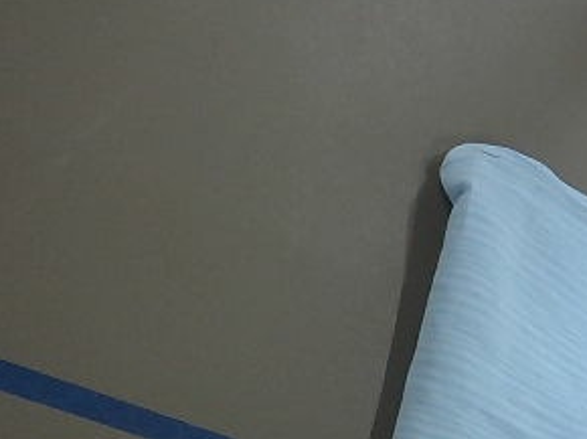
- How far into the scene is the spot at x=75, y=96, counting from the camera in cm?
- 34.8 cm
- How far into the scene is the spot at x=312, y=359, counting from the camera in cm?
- 37.5 cm
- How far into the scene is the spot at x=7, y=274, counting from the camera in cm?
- 32.5 cm
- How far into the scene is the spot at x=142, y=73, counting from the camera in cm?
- 36.2 cm
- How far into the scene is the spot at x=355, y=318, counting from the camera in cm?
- 38.7 cm
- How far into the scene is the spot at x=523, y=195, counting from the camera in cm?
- 44.2 cm
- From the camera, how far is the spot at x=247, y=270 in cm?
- 36.9 cm
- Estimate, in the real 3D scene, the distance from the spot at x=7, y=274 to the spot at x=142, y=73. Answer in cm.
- 9.2 cm
